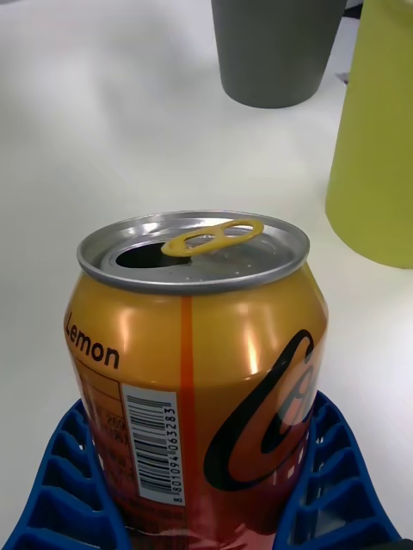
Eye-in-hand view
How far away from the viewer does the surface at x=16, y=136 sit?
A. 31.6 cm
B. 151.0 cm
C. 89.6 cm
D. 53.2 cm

D. 53.2 cm

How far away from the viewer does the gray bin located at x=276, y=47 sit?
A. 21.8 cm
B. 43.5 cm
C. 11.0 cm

B. 43.5 cm

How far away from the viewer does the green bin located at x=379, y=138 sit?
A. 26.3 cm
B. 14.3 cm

A. 26.3 cm

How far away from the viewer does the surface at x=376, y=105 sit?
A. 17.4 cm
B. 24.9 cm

B. 24.9 cm

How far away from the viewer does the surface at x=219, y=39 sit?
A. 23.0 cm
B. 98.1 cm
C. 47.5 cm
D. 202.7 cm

C. 47.5 cm

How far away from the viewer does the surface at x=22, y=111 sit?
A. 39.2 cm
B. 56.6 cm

B. 56.6 cm

